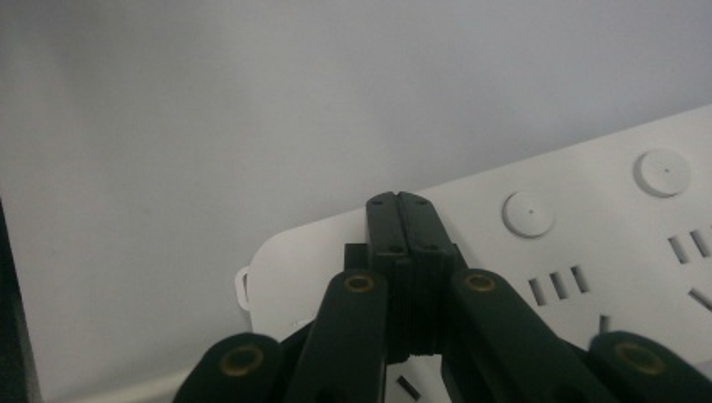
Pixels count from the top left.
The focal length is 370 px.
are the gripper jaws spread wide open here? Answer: No, the jaws are closed together.
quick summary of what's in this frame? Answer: A dark robot gripper with its jaws closed is over a white power strip lying on a pale surface.
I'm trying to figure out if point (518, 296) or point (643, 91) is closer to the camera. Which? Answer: Point (518, 296).
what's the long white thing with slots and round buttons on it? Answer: a power strip
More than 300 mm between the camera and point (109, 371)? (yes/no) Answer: No.
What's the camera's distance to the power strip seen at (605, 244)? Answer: 107 mm.
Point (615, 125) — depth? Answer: 150 mm.
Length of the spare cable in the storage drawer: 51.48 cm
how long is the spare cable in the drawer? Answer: The spare cable is 51.48 cm long.
